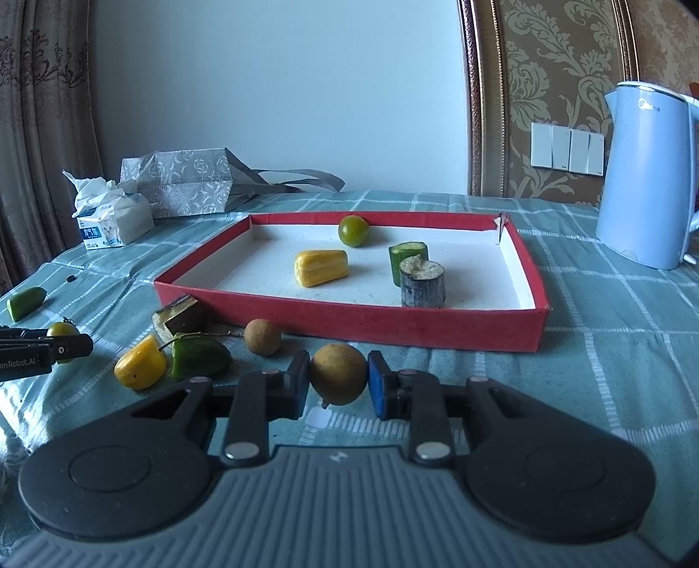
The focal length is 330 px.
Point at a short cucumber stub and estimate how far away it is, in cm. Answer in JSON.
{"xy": [405, 253], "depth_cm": 26.1}
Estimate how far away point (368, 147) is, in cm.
70.0
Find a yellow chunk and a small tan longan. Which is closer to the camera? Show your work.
Yellow chunk: pixel (140, 363), depth ≈ 18.2 cm
Small tan longan: pixel (337, 374), depth ≈ 12.1 cm
Compare the depths: 12.1 < 18.2
Answer: small tan longan
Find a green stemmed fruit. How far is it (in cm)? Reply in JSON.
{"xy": [263, 337], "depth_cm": 20.9}
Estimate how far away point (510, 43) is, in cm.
43.6
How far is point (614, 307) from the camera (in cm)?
21.4
